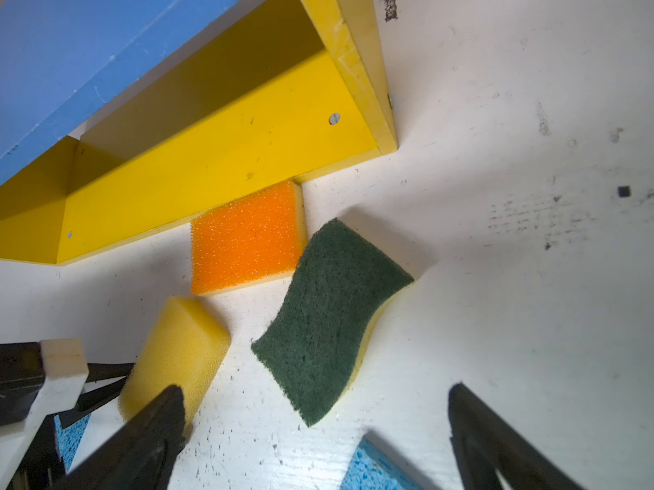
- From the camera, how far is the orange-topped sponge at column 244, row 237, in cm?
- Looking through the camera, the orange-topped sponge at column 244, row 237 is about 23.0 cm away.
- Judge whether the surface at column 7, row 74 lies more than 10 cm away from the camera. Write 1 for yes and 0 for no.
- 1
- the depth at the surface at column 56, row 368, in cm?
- The camera sees the surface at column 56, row 368 at a depth of 15.5 cm.
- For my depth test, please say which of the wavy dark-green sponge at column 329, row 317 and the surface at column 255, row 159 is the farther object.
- Of the wavy dark-green sponge at column 329, row 317 and the surface at column 255, row 159, the camera is farther from the surface at column 255, row 159.
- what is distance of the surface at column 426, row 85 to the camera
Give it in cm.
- The camera's distance to the surface at column 426, row 85 comes out to 20.4 cm.
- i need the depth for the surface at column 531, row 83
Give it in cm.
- The camera is separated from the surface at column 531, row 83 by 17.5 cm.
